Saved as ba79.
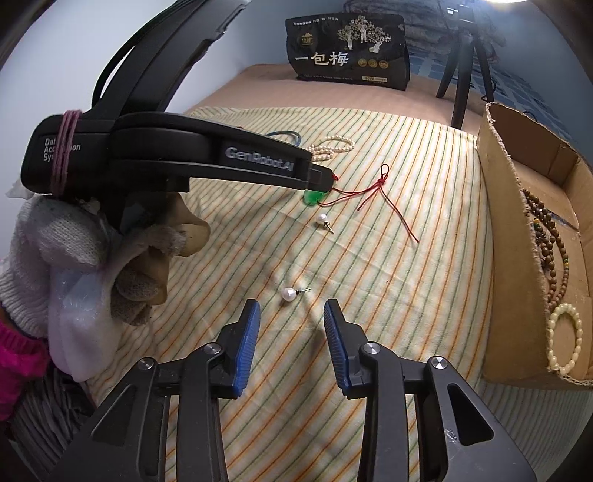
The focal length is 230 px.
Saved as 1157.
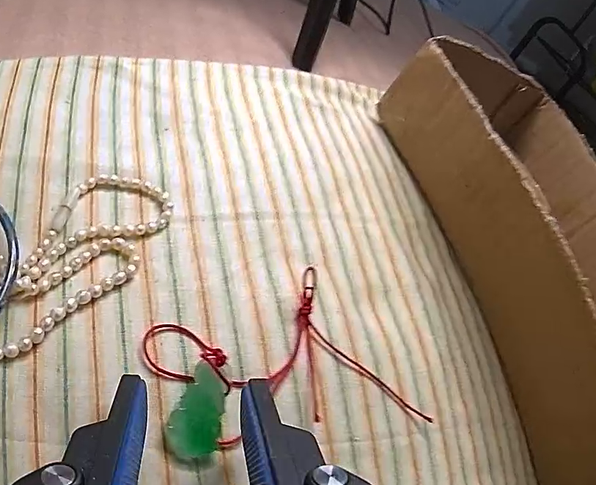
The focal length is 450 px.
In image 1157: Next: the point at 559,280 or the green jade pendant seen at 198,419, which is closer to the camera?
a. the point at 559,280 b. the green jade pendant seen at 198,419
b
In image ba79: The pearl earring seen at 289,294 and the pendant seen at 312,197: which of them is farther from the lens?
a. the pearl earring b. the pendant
b
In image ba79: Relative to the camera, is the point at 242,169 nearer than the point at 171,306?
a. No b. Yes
b
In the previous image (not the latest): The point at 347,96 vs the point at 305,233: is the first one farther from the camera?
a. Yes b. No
a
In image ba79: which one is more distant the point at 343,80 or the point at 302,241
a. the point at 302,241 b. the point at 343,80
b
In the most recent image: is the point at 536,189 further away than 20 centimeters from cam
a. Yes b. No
a
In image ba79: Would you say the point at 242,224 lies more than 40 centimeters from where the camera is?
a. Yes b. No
b
